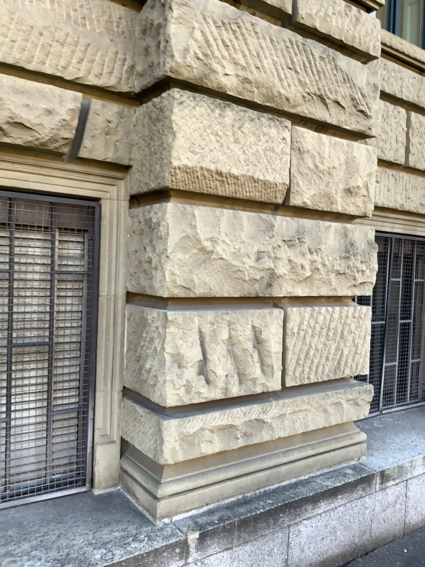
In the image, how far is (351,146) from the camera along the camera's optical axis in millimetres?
2914

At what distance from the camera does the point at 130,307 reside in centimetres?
244

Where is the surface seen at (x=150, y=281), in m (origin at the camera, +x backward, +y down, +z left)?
(-2.29, 0.02, 0.30)

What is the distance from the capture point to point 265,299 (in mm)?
2527

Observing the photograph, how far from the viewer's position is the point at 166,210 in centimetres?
223

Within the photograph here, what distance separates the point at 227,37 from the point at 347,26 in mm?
1000

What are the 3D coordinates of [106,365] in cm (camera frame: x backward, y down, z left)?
(-255, 48, 57)

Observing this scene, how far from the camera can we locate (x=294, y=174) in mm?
2615

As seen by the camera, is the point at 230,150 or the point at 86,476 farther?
the point at 86,476

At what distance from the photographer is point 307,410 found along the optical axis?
107 inches

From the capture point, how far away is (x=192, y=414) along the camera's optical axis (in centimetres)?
230

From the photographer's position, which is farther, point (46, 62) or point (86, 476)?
point (86, 476)

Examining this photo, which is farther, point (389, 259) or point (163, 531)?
point (389, 259)

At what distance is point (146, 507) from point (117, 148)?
5.84 ft

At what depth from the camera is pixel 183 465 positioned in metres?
2.34

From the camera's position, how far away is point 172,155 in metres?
2.17

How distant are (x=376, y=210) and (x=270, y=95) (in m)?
1.66

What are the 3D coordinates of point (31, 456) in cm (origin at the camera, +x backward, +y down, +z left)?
(-248, 94, 95)

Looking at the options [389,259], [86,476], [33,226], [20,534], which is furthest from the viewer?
[389,259]

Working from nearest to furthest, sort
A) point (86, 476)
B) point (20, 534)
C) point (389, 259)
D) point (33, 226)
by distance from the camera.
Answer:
point (20, 534), point (33, 226), point (86, 476), point (389, 259)

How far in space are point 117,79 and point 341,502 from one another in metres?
2.65

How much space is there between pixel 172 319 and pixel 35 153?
1.01 meters

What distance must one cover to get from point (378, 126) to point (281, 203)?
1.54 m
